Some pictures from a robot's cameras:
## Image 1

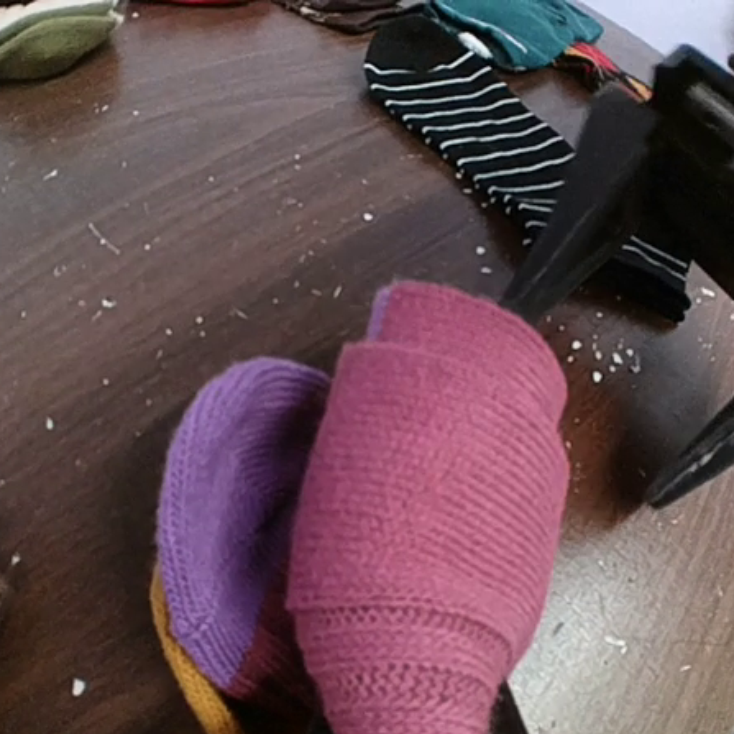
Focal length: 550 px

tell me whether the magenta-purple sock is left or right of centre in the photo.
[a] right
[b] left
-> [b]
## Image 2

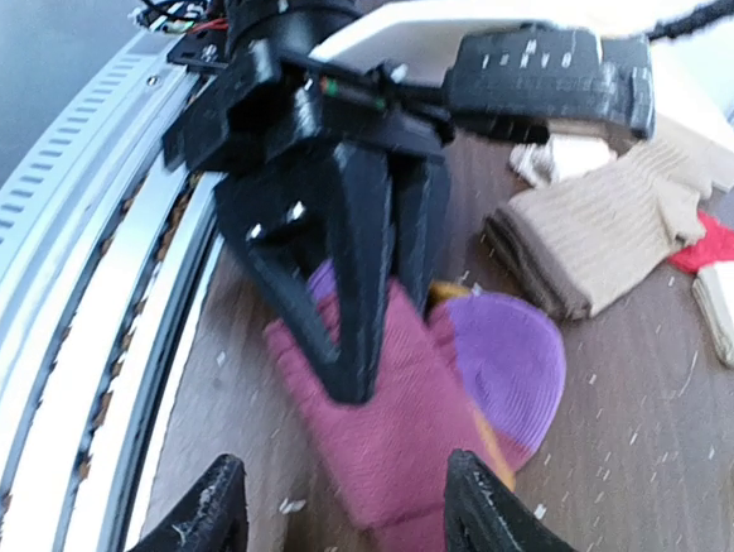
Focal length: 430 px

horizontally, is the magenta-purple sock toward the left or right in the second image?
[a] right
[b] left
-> [a]
